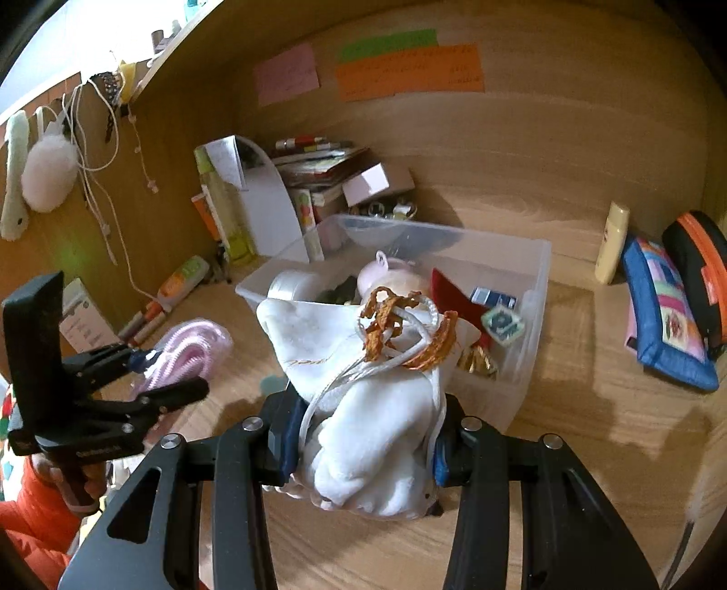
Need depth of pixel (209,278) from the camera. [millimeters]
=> Pixel (209,278) sits about 441 millimeters away.
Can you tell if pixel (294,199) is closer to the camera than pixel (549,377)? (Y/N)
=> N
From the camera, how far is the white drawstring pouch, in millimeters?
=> Maybe 73 millimeters.
